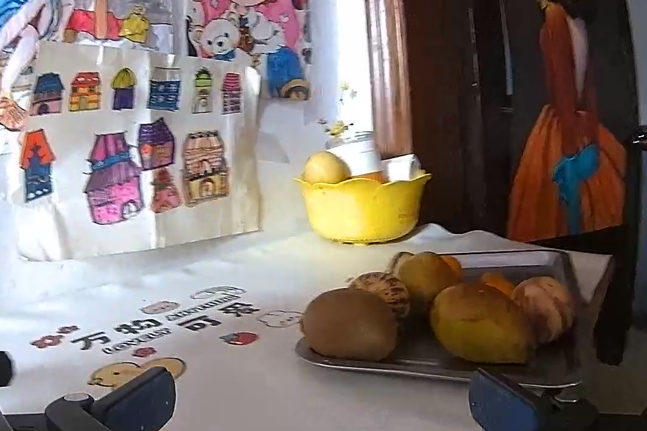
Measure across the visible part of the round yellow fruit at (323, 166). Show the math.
True span ≈ 6.0 cm
Edges: (305, 166), (348, 168)
Span in pixels = √((348 - 305)² + (168 - 166)²) = 43 px
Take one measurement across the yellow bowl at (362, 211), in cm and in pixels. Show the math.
True span ≈ 16.7 cm
Edges: (307, 212), (419, 207)
Span in pixels = √((419 - 307)² + (212 - 207)²) = 112 px
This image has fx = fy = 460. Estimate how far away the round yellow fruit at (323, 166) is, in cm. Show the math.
Depth = focal length · true span / span in pixels = 460 · 6.0 / 43 = 64.2 cm
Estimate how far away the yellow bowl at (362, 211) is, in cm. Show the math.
Depth = focal length · true span / span in pixels = 460 · 16.7 / 112 = 68.6 cm
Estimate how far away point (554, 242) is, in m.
1.073
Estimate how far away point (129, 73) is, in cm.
49.3
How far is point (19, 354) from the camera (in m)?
0.318
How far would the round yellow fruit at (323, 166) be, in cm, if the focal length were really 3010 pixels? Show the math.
Depth = focal length · true span / span in pixels = 3010 · 6.0 / 43 = 420.0 cm
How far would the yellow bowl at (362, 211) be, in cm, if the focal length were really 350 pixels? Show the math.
Depth = focal length · true span / span in pixels = 350 · 16.7 / 112 = 52.2 cm
